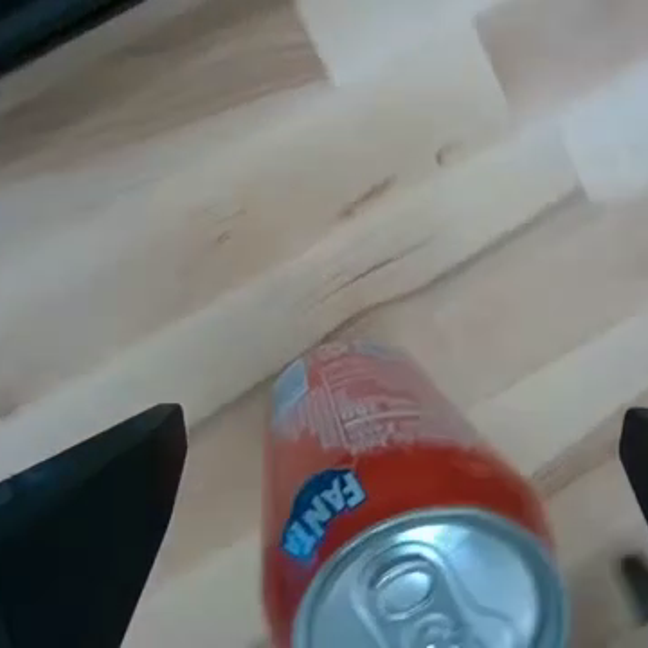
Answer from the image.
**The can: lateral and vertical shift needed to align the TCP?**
Correction is 0.0 centimeters right and 2.2 centimeters down.

